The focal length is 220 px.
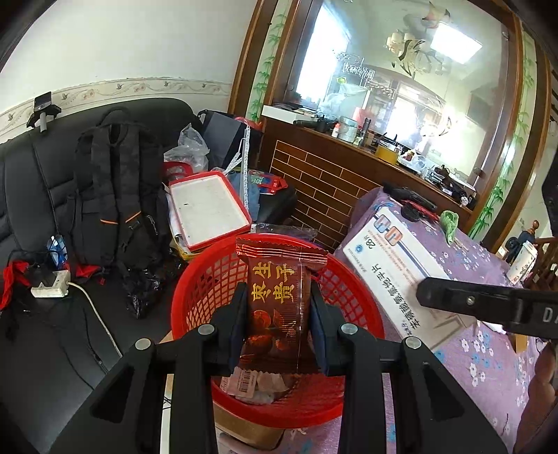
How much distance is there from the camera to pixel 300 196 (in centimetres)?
113.5

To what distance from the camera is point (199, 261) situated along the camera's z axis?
19.7 centimetres

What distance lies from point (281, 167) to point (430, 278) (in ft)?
3.610

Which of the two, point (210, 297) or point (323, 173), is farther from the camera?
point (323, 173)

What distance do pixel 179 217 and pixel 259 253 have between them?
2.025 feet

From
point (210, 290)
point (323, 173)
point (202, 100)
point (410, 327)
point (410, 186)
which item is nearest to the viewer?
point (410, 327)

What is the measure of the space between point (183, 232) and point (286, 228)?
1.315ft

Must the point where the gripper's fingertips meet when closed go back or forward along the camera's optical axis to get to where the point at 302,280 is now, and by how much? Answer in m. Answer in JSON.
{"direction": "back", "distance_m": 0.027}

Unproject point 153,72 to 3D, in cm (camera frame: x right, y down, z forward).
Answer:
(-66.5, -85.1, 75.7)

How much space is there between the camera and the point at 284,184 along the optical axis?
1001 millimetres

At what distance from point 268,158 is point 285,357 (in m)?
1.177

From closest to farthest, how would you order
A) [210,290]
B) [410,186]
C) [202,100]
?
[210,290] < [410,186] < [202,100]

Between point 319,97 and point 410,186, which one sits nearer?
point 410,186

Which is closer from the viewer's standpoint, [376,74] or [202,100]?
[376,74]

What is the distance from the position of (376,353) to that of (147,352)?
8.4cm

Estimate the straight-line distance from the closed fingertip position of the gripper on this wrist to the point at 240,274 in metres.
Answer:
0.131

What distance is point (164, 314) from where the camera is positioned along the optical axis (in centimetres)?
49.3

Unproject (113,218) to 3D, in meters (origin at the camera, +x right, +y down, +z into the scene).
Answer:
(-0.479, -0.041, 0.491)

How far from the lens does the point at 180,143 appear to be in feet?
2.648

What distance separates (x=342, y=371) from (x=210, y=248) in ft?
0.588

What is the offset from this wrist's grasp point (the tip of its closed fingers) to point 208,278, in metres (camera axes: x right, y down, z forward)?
(-0.071, 0.013, 0.078)

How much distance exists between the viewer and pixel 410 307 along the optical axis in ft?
0.384

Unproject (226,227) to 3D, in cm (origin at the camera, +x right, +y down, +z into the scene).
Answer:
(-15.8, -1.5, 64.9)

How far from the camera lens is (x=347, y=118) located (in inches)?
34.85

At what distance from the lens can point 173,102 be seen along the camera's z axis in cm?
84.7

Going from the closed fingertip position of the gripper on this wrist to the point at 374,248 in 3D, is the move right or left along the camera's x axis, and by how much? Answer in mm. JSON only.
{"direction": "right", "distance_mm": 73}

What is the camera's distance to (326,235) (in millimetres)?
1131
